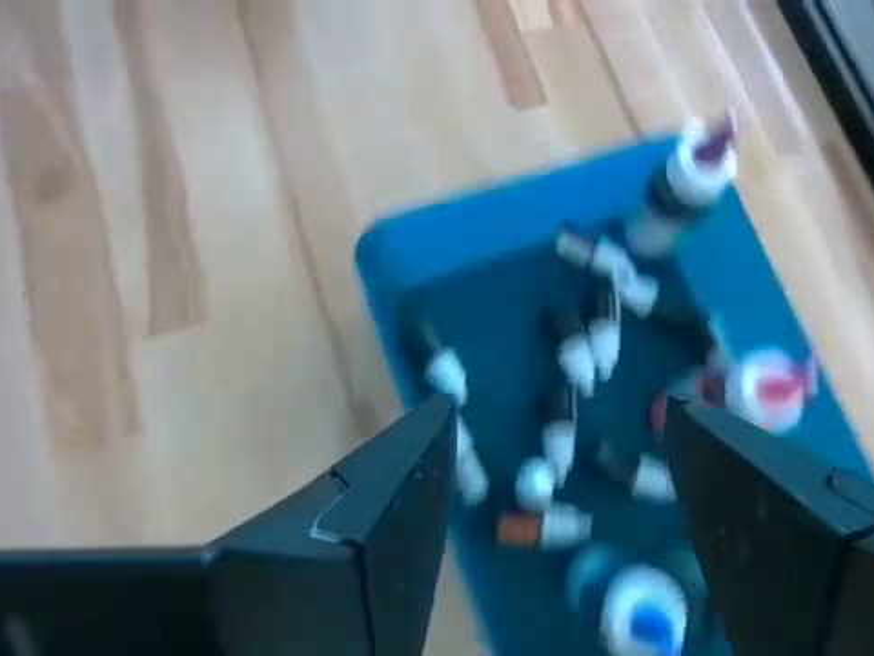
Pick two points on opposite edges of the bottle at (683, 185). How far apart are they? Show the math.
Real size: about 2.7 cm
Opposite edges: (659, 170), (712, 203)
Size in the image = sqrt((712 - 659)^2 + (203 - 170)^2) = 62 px
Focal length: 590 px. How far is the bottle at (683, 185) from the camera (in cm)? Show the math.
Distance = focal length * real size / size in the image = 590 * 2.7 / 62 = 25.7 cm
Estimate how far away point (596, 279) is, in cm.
32.1
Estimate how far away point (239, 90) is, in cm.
33.5
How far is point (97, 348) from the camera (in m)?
0.291
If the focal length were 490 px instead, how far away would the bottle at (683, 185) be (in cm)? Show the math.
Distance = focal length * real size / size in the image = 490 * 2.7 / 62 = 21.3 cm
